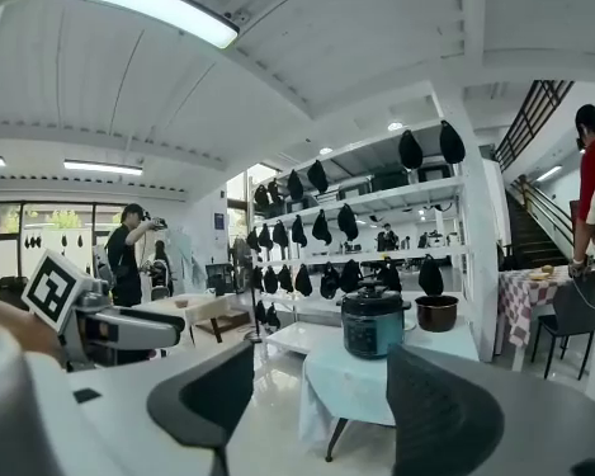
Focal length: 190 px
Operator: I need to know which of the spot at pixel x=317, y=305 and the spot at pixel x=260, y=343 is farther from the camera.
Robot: The spot at pixel x=260, y=343.
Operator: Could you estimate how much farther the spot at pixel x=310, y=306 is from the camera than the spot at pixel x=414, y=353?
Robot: Roughly 1.51m.
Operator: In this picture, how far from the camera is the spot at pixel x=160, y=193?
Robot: Roughly 4.02m.
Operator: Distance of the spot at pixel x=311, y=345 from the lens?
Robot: Roughly 1.65m.
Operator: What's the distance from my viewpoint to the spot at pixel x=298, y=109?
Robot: Roughly 2.04m.
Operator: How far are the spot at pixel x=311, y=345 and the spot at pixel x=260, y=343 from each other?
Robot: Roughly 0.93m.
